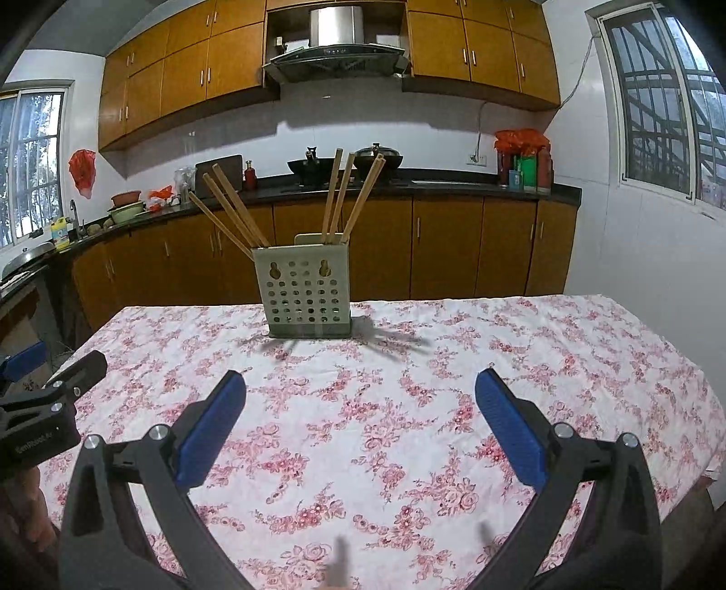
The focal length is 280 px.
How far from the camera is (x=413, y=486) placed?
0.199 metres

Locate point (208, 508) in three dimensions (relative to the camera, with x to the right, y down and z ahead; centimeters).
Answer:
(-13.5, 18.8, 16.5)

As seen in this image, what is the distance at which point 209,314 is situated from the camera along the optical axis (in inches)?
19.24

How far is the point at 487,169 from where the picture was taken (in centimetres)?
184.0

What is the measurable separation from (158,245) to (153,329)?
147.8 cm

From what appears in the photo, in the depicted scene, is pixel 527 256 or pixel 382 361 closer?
pixel 382 361

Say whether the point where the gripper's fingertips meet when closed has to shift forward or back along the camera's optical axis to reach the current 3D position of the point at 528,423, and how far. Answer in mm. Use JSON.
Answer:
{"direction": "back", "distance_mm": 60}

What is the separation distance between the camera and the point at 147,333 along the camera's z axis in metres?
0.420

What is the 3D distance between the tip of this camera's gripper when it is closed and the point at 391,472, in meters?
0.152

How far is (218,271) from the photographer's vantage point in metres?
1.581

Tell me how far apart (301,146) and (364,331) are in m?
1.816

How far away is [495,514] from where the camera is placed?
15.9cm

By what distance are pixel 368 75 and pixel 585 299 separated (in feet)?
6.392

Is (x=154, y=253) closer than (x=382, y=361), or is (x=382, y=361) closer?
(x=382, y=361)

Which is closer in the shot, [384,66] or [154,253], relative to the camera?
[384,66]

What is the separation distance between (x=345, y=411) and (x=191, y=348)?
28.2cm

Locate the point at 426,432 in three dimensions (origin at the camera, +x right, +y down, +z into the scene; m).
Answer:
(0.067, 0.139, 0.254)

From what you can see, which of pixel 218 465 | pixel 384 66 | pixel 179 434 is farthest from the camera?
pixel 384 66

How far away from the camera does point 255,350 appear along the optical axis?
1.282 ft

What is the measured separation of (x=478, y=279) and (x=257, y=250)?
5.033 ft

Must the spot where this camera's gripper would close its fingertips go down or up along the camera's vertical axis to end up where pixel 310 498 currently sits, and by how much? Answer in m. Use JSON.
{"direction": "down", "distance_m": 0.137}

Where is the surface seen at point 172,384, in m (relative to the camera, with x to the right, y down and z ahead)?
(-0.263, 0.123, 0.310)

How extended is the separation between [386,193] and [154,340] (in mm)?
1293

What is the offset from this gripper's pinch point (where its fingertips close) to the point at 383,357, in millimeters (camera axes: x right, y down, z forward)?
(30, 47, 245)

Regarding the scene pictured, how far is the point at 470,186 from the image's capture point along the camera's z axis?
1.523 metres

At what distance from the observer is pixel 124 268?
1.400m

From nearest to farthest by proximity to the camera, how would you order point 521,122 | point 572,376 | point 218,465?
1. point 218,465
2. point 572,376
3. point 521,122
